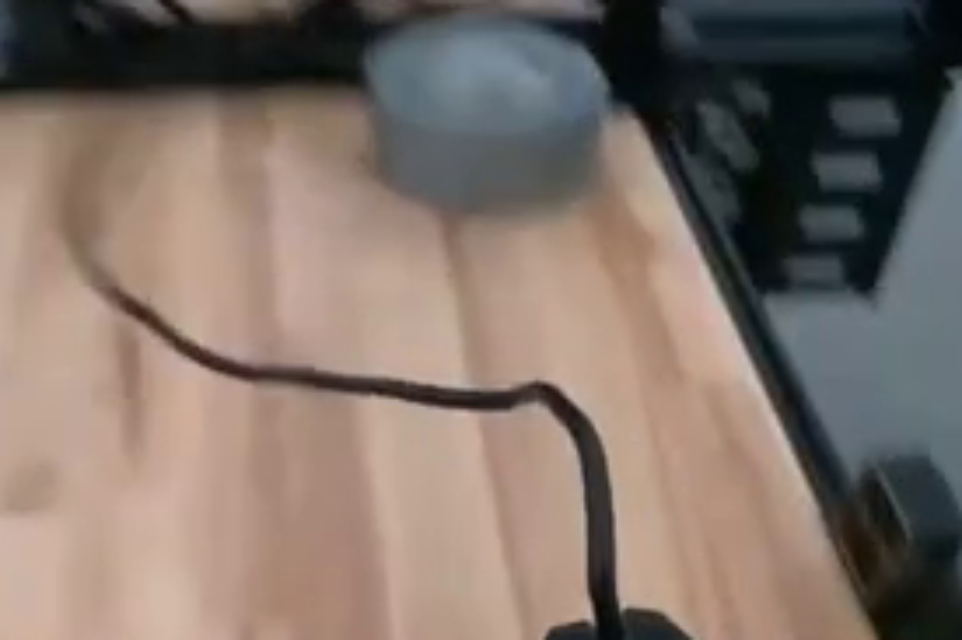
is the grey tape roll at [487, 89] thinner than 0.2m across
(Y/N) Y.
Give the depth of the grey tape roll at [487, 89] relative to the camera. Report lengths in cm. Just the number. 65.0
